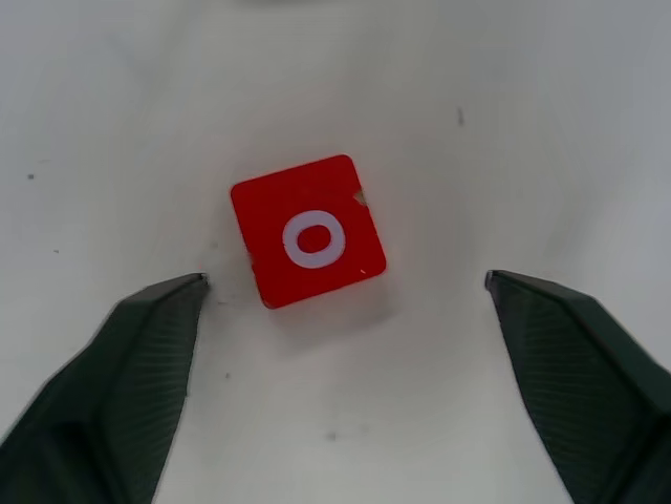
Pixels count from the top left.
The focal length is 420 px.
3D distance between point (553,436) and point (325,244) = 6.3 centimeters
point (553,436) distance from viewpoint = 7.4 centimeters
nearer item, point (491,221) vs point (116,329) = point (116,329)
est. distance point (116,329) to point (510,282) = 8.0 centimeters
dist point (459,118) to point (267,219) = 7.1 centimeters
